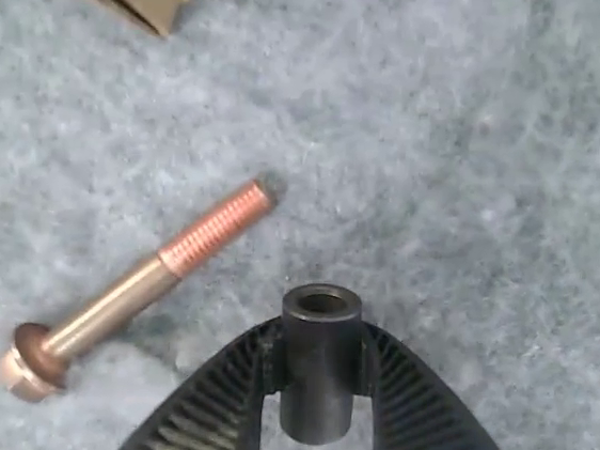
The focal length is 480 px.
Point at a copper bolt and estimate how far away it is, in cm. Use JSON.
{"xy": [34, 368], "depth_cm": 11.0}
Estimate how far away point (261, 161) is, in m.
0.123
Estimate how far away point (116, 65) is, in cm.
11.8
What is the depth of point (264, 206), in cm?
12.0
